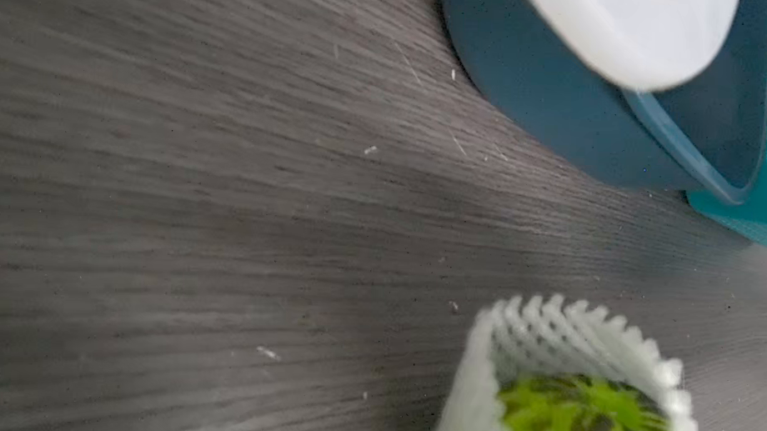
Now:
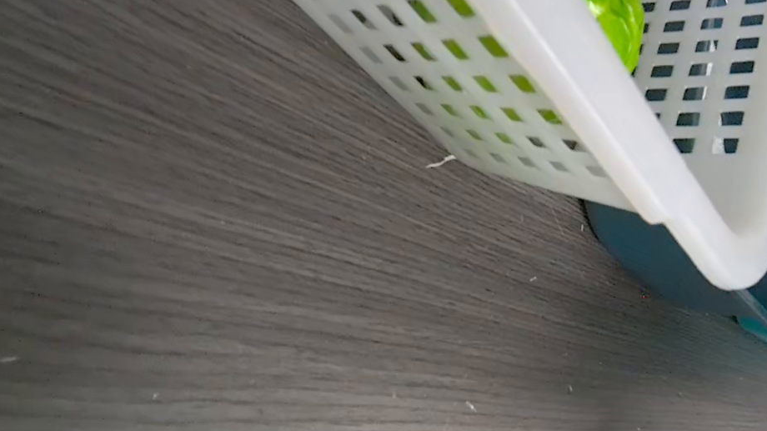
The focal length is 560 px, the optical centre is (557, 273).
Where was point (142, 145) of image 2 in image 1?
out of view
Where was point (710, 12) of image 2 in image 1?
out of view
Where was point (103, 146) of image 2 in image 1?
out of view
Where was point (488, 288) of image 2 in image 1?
[279, 166]
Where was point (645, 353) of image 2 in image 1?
[568, 248]
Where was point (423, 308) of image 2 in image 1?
[131, 201]
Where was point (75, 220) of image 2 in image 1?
out of view
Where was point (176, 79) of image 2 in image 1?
out of view
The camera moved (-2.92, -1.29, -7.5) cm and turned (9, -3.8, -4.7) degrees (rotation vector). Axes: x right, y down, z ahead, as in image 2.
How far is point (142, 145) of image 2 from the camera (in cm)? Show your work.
Match in image 1: out of view, so can't triangulate
Estimated depth ~ 12.7 cm
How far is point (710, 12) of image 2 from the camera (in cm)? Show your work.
Match in image 1: out of view, so can't triangulate
Estimated depth ~ 20.6 cm
